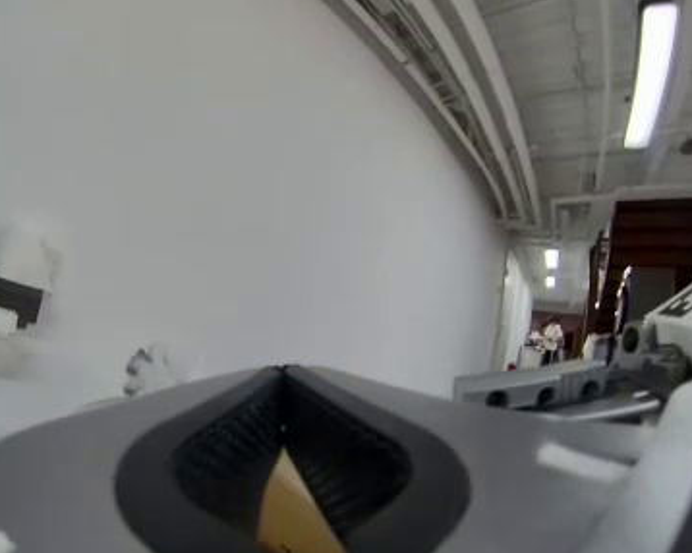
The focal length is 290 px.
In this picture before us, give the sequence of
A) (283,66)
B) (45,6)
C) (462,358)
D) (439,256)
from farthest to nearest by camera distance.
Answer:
(462,358)
(439,256)
(283,66)
(45,6)

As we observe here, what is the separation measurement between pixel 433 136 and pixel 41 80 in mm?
1995

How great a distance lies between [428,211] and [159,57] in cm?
155.7

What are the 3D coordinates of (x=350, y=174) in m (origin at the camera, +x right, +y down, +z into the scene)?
(0.029, -0.398, 1.117)

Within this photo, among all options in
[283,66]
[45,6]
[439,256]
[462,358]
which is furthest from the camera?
[462,358]

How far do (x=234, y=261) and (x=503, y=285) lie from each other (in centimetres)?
375.4

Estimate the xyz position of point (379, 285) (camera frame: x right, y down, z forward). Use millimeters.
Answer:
(153, 40, 1345)

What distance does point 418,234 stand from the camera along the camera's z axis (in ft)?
5.345

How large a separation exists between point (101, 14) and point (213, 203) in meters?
0.565

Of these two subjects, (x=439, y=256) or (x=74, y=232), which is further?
(x=439, y=256)

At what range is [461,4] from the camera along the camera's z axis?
922 millimetres

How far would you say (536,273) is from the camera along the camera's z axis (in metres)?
3.780

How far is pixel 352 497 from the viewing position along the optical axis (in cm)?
7.7

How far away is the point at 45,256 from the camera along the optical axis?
1.178 ft

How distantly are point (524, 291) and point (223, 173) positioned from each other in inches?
167.88

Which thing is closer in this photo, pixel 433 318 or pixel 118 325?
pixel 118 325

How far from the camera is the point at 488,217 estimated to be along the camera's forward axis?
3.036 meters

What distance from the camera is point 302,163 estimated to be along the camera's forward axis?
91.0 cm

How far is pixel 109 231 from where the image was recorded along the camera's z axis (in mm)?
484

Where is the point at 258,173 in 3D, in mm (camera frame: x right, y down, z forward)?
(-247, -298, 774)

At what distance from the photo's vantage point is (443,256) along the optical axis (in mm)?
1964

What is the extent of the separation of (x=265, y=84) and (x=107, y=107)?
1.604 ft

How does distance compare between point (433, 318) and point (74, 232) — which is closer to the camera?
point (74, 232)
